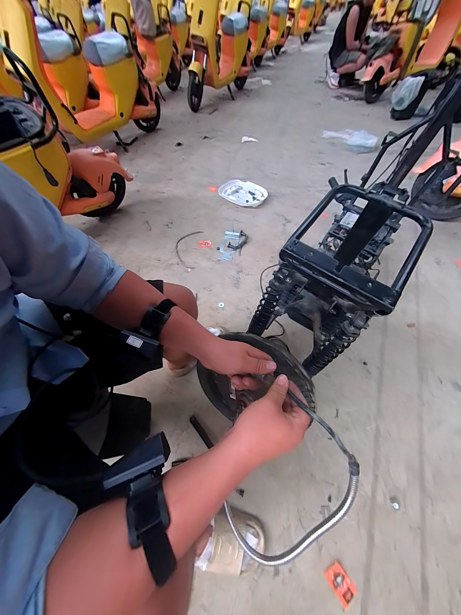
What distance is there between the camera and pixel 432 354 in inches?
34.62

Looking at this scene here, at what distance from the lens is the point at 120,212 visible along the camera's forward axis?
147.3 cm

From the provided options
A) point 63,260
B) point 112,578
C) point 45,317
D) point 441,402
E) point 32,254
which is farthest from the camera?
point 441,402

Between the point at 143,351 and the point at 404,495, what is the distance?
885 mm

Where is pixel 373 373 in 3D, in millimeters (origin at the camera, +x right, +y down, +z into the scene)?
(583, 269, 859)

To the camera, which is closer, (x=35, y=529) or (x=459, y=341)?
(x=35, y=529)

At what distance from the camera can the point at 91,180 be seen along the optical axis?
115.9 centimetres

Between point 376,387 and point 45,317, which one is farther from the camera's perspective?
point 376,387

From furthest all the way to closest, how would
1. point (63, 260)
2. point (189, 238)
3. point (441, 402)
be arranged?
point (189, 238), point (441, 402), point (63, 260)

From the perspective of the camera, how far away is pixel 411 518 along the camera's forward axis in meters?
0.607

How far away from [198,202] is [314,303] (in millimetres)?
1236

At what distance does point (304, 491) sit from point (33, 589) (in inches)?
28.90

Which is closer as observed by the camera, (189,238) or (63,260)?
(63,260)

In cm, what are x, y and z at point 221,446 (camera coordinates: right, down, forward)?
(-1.0, 16.7, 25.3)

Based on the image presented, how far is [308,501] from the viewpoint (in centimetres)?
65.5

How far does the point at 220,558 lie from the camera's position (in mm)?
549

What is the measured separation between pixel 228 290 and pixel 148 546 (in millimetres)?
965

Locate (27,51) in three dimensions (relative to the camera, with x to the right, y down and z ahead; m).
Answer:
(-1.241, -1.564, 1.286)

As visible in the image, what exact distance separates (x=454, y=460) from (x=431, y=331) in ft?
1.601

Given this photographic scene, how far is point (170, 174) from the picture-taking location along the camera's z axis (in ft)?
5.649

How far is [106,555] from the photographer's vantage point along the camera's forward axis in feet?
0.595

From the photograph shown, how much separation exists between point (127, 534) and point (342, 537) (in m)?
0.701

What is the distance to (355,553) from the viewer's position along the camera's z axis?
0.572 m
